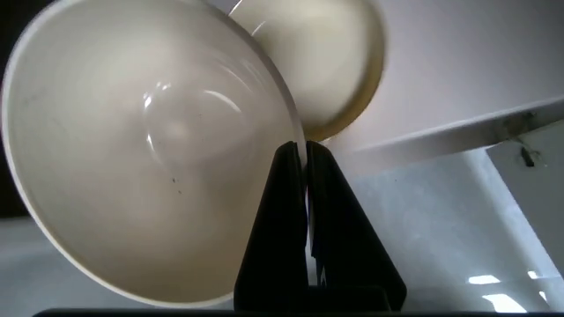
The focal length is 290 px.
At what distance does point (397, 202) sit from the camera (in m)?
0.58

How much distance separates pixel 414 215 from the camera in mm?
570

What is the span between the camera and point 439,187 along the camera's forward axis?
0.56 meters

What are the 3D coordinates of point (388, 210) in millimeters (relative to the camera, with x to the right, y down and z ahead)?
(224, 110, 589)

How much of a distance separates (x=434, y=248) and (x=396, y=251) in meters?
0.07

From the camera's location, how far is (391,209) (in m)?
0.59

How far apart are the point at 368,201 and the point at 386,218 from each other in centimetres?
4.9

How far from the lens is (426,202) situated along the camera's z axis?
1.855ft

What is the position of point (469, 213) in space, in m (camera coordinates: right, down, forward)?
(0.359, 0.106, 0.537)

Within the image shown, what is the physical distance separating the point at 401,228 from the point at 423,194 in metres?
0.08

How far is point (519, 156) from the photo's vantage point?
367 millimetres

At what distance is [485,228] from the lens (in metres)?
0.53

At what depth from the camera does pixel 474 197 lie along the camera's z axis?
1.761 feet

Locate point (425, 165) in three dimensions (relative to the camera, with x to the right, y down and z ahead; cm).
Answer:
(29.3, 1.7, 57.4)

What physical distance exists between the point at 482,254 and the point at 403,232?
5.51 inches

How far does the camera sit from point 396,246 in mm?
578

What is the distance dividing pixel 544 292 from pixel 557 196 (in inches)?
11.81
